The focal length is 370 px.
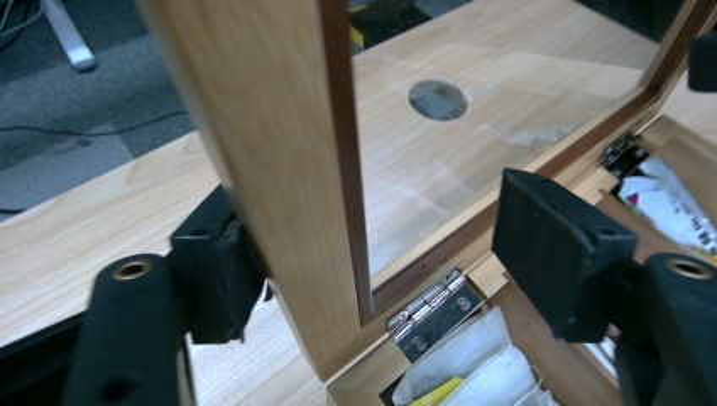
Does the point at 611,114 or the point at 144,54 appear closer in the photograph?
the point at 611,114

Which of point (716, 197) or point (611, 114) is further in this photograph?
point (716, 197)

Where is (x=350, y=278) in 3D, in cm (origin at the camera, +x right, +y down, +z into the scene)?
(-0.2, 2.0, 9.9)

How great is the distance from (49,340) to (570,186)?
0.19m

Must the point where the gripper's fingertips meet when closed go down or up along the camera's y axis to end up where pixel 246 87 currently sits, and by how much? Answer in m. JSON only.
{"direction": "up", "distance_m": 0.019}

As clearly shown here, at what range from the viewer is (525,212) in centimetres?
7.6

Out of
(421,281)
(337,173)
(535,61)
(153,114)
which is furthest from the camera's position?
(153,114)

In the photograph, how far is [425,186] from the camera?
0.26 m

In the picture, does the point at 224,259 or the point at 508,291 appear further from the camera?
the point at 508,291

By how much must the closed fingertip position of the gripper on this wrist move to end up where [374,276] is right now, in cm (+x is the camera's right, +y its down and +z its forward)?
(-0.5, 2.2, 0.9)

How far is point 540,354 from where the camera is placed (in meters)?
0.14

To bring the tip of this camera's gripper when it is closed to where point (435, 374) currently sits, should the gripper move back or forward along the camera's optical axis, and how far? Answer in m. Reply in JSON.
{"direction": "forward", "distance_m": 0.033}

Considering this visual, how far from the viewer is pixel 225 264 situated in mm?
73

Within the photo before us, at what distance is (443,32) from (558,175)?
0.26 m

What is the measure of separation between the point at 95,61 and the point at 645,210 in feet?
5.24

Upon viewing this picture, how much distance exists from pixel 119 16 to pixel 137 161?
157.4cm

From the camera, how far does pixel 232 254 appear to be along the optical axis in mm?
74

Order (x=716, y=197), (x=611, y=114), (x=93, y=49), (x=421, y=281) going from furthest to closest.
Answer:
1. (x=93, y=49)
2. (x=716, y=197)
3. (x=611, y=114)
4. (x=421, y=281)

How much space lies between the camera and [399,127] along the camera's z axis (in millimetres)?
286

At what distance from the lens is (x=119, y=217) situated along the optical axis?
0.23 meters

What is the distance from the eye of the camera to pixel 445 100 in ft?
1.01

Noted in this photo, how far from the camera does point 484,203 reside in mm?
139

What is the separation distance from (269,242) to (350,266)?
0.084 feet

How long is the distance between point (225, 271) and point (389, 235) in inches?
6.57

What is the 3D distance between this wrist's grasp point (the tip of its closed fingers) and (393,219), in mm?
130

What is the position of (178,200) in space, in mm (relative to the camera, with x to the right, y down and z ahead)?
(-117, -2, 237)

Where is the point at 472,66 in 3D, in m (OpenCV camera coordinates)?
(0.105, -0.125, 0.336)
